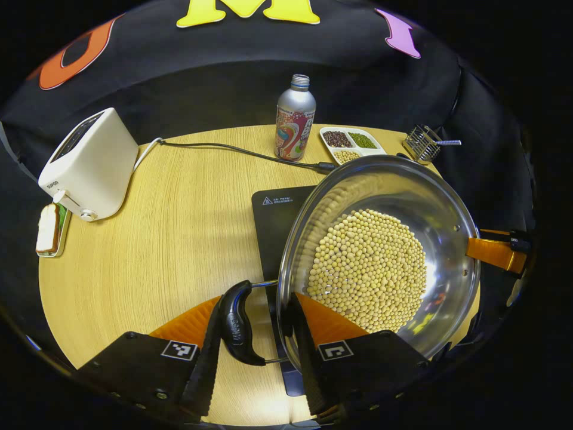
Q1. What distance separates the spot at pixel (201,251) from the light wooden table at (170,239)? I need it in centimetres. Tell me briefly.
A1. Best guess: 5.9 centimetres.

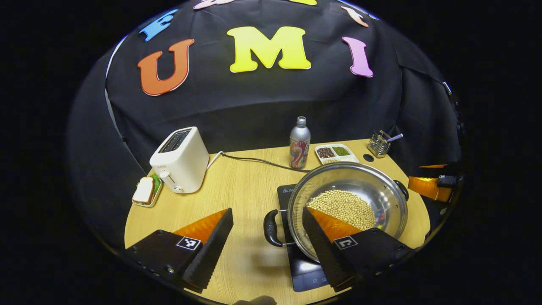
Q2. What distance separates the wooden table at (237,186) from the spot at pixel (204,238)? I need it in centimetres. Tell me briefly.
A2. Best guess: 33.5 centimetres.

